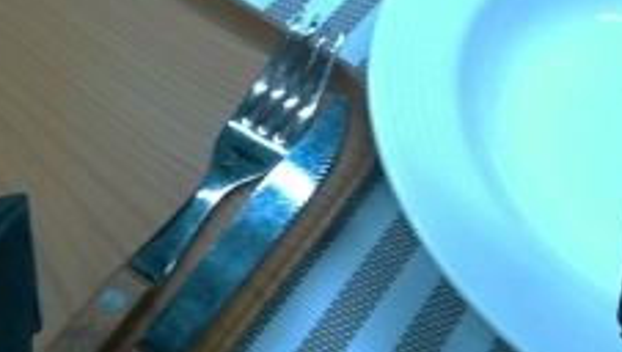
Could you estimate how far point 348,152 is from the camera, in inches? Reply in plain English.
Along the camera's viewing axis, point 348,152 is 8.0in out.
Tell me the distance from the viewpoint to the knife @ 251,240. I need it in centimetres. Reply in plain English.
The knife @ 251,240 sits 18.3cm from the camera.
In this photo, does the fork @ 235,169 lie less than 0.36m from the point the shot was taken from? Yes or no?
Yes
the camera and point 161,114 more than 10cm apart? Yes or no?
Yes
